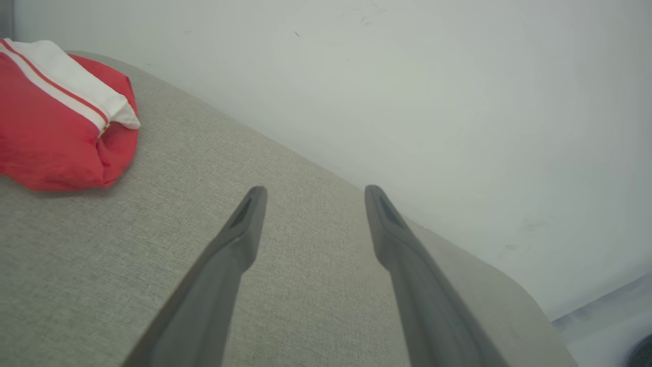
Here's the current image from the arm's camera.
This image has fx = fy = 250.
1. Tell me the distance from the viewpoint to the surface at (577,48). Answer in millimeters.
about 482 millimeters
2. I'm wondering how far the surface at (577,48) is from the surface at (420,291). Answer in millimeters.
about 720 millimeters
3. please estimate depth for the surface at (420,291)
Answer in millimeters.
about 63 millimeters
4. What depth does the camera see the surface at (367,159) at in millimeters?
about 643 millimeters
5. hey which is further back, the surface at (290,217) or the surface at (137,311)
the surface at (290,217)
